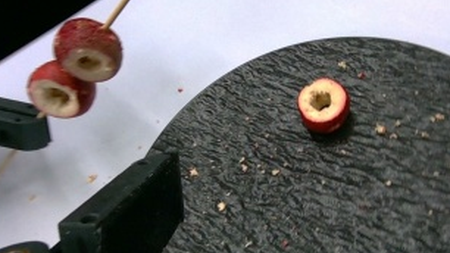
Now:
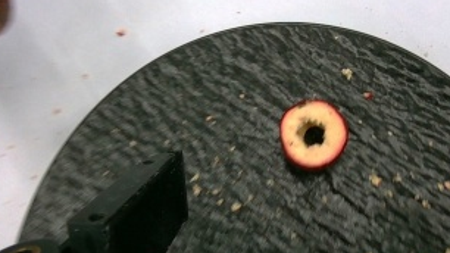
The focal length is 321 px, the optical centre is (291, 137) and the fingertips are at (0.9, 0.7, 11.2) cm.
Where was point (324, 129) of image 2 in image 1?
[329, 96]
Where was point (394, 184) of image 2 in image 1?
[396, 127]
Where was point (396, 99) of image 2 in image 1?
[384, 71]
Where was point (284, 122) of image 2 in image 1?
[300, 98]
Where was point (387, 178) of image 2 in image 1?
[389, 126]
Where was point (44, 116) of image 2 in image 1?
[132, 153]
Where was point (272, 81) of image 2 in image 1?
[289, 85]
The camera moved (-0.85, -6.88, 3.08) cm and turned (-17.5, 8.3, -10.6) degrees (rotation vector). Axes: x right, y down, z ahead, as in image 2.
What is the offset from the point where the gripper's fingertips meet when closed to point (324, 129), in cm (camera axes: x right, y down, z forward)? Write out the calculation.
Same point in image 1: (329, 96)
Lens distortion: small
With the camera's turn undone = (329, 96) rotated by (17.5, -8.3, 10.6) degrees = (301, -6)
Parallax in y = -6 - 129 = -135 px
Pixels from centre = -6 - 137 = -143 px
Depth = (focal length * move down - pixels from centre * move ahead) / parallax = (321 * (-6.88) - (-143) * 3.08) / (-135) = (-2208.48 - (-440.44)) / (-135) = -1768.04 / (-135) = 13.1 cm
Right of the camera = (x - centre x) * depth / focal length = (324 - 291) * 13.1 / 321 = 1.3 cm
Down from the camera = (y - centre y) * depth / focal length = (129 - 137) * 13.1 / 321 = -0.3 cm
From the fingertips = (right, down, depth) - fingertips = (1.3, -0.3, 13.1) - (0.9, 0.7, 11.2) = (0.4, -1.0, 1.9) cm
Between the fingers? no
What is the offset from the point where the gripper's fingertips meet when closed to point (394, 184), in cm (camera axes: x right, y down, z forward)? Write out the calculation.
Same point in image 1: (396, 127)
Lens distortion: small
With the camera's turn undone = (396, 127) rotated by (17.5, -8.3, 10.6) degrees = (359, 43)
Parallax in y = 43 - 184 = -141 px
Pixels from centre = 43 - 137 = -94 px
Depth = (focal length * move down - pixels from centre * move ahead) / parallax = (321 * (-6.88) - (-94) * 3.08) / (-141) = (-2208.48 - (-289.52)) / (-141) = -1918.96 / (-141) = 13.6 cm
Right of the camera = (x - centre x) * depth / focal length = (394 - 291) * 13.6 / 321 = 4.4 cm
Down from the camera = (y - centre y) * depth / focal length = (184 - 137) * 13.6 / 321 = 2.0 cm
From the fingertips = (right, down, depth) - fingertips = (4.4, 2.0, 13.6) - (0.9, 0.7, 11.2) = (3.5, 1.3, 2.4) cm
Between the fingers? no
